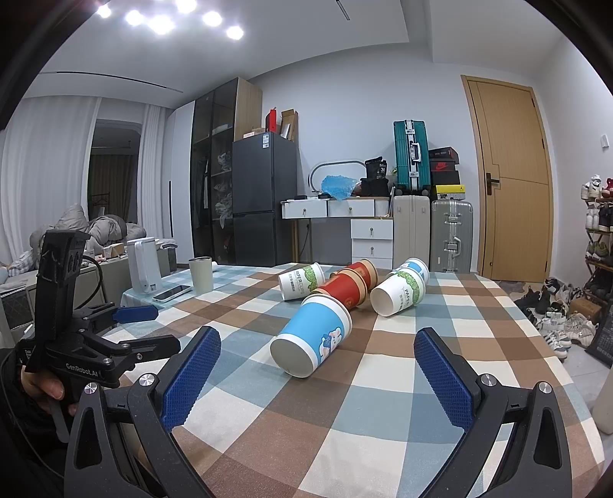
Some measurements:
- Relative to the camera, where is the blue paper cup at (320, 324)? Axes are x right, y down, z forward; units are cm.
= (0.3, 6.3, 24.7)
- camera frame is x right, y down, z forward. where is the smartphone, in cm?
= (-52.3, 9.5, 80.0)
